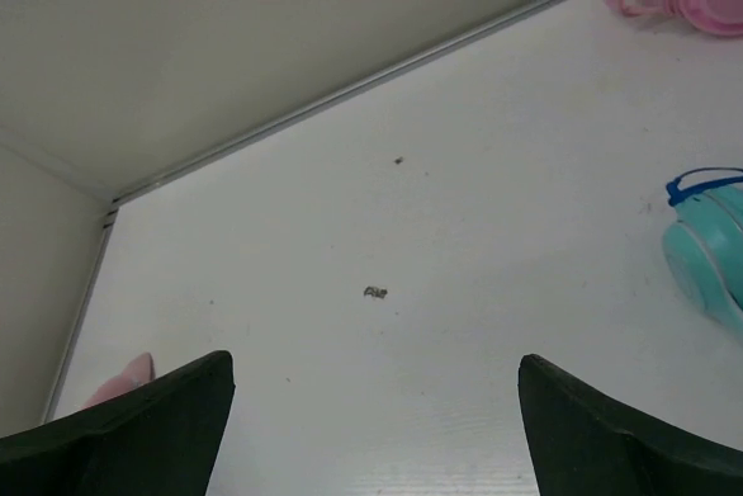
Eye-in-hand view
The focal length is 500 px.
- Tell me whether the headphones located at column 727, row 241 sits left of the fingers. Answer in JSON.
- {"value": false}
